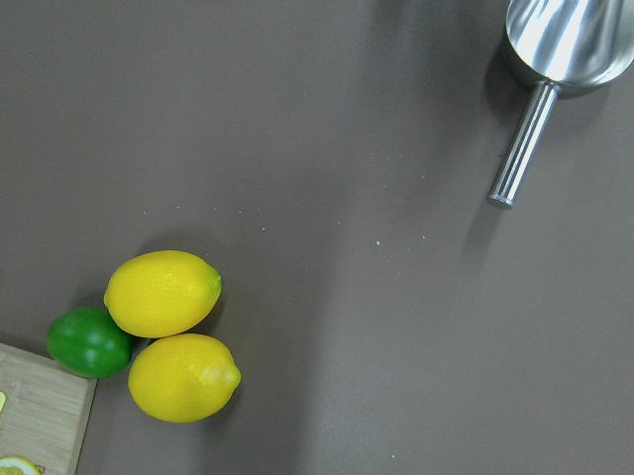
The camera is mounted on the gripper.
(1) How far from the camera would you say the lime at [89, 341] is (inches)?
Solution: 14.0 inches
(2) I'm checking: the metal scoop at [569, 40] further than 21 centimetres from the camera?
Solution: yep
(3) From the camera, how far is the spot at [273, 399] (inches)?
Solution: 15.2 inches
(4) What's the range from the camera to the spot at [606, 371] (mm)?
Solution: 358 millimetres
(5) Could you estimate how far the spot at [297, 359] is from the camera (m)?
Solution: 0.384 metres
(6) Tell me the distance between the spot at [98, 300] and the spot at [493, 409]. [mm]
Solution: 346 millimetres
